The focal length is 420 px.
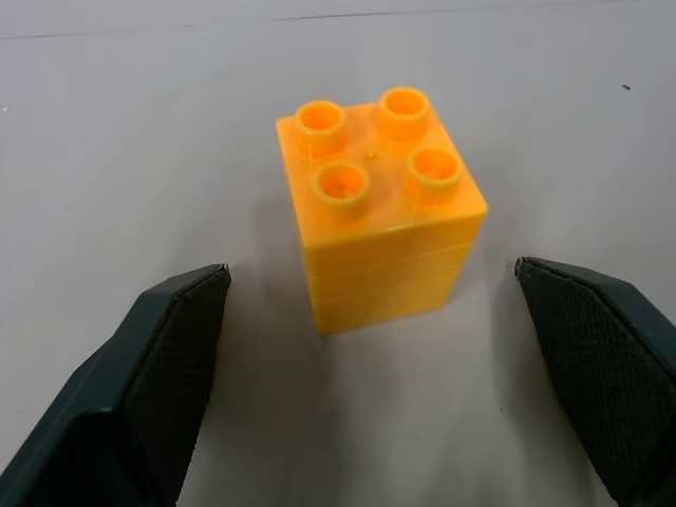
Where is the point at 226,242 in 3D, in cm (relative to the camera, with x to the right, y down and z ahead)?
(-2.9, -0.3, 10.9)

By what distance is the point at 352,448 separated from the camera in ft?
0.276

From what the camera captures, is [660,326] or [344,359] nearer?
[660,326]

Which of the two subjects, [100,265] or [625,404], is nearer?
[625,404]

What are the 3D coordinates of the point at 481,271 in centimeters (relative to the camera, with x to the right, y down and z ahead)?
(3.6, 0.5, 10.5)

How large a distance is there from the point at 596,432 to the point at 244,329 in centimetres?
7.2

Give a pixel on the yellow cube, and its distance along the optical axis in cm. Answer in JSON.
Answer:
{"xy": [379, 206], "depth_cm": 7.4}

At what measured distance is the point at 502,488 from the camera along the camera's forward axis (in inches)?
3.09

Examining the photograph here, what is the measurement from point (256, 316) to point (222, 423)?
0.081 ft

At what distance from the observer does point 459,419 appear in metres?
0.086

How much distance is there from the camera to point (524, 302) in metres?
0.102

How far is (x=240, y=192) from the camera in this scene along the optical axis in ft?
0.387

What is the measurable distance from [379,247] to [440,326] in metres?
0.034

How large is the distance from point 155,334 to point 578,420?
75 mm

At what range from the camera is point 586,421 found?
7.2 centimetres

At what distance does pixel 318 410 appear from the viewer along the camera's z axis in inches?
3.46

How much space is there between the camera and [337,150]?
0.081 meters
